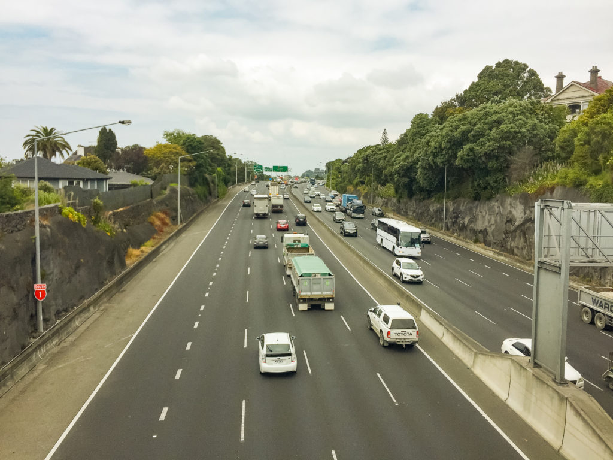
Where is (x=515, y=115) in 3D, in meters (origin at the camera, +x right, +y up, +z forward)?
(25.31, 13.80, 59.25)

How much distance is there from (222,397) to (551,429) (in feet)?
38.2

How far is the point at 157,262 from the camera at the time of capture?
154ft

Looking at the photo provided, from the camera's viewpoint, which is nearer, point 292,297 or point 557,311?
point 557,311

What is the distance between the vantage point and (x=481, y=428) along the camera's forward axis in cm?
1675

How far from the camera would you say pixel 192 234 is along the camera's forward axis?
6309cm

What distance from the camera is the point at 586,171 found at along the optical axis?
4750 cm

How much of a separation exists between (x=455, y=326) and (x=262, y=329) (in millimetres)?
11270

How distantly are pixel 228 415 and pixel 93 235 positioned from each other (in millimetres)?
24569

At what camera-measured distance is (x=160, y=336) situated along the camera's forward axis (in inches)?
1048

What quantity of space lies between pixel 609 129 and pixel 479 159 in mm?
17443

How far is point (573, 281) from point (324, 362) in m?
28.4

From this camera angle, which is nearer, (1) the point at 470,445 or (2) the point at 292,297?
(1) the point at 470,445

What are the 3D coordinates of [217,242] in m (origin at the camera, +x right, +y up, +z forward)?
(-10.58, -1.45, 57.88)

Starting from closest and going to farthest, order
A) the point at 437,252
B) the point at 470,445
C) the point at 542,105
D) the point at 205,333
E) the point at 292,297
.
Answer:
the point at 470,445 → the point at 205,333 → the point at 292,297 → the point at 437,252 → the point at 542,105

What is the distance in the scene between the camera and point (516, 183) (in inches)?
2287

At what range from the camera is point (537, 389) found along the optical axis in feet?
55.7

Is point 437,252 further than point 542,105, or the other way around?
point 542,105

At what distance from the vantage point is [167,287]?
37.6 metres

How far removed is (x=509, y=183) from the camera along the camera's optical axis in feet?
194

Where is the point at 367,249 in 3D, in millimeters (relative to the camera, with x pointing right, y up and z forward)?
(6959, -2228, 56094)

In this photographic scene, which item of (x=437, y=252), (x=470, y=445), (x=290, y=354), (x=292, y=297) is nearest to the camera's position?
(x=470, y=445)

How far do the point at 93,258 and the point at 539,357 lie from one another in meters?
29.7
